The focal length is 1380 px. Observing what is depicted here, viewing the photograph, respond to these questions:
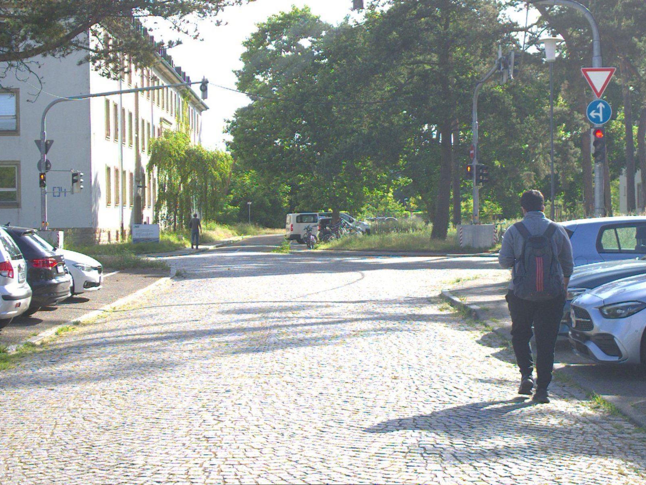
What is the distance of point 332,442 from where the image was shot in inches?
368

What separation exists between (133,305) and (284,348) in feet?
33.5

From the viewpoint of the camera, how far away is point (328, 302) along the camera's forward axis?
24.3 meters

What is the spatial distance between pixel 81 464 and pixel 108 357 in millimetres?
6779

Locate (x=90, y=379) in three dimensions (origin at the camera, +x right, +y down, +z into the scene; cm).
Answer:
(-223, 131, 1327)

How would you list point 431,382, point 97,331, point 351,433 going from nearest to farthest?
point 351,433, point 431,382, point 97,331

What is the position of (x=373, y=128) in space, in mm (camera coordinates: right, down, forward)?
(2187, -4937, 60408)

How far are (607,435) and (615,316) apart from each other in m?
3.30

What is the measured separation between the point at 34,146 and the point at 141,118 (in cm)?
1405

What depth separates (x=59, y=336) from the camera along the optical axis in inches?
735

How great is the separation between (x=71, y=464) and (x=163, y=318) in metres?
12.7

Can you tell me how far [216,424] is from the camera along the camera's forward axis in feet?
32.7

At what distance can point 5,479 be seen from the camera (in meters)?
8.06

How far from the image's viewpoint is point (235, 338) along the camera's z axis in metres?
17.2

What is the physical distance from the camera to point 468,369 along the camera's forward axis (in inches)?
547

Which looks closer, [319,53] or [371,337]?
[371,337]

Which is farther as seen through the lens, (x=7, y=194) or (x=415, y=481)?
(x=7, y=194)

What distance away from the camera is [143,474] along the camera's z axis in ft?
26.6

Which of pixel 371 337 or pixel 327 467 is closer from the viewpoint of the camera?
pixel 327 467

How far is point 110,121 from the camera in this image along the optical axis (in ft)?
224

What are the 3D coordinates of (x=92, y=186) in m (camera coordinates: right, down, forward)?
(-9.58, -2.31, 57.38)

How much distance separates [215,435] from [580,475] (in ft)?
8.46

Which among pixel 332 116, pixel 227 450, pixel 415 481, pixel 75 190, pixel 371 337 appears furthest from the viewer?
pixel 332 116
